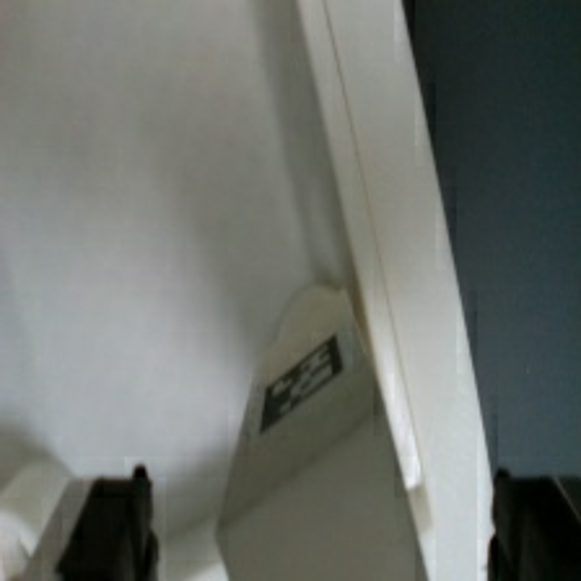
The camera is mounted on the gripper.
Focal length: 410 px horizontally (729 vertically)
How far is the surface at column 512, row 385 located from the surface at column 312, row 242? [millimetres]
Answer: 83
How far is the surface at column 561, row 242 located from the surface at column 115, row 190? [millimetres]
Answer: 167
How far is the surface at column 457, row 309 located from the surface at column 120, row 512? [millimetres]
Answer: 101
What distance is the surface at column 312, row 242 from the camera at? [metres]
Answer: 0.155
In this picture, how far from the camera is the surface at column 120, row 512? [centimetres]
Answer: 7.5
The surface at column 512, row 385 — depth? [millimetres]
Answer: 159
